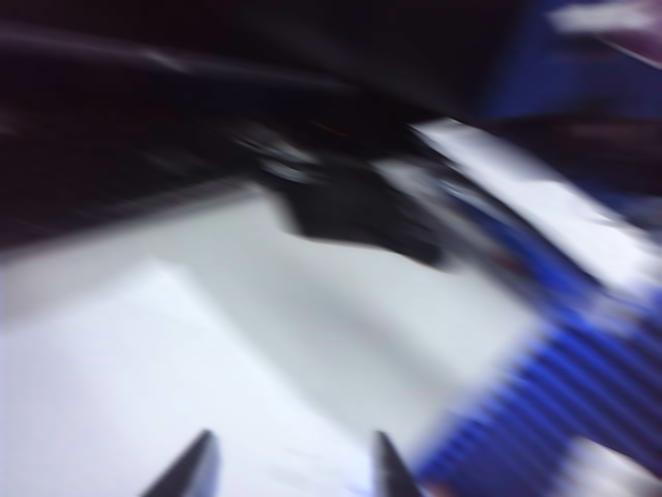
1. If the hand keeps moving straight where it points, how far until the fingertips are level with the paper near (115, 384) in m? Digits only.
0.185
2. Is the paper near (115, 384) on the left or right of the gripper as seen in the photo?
left
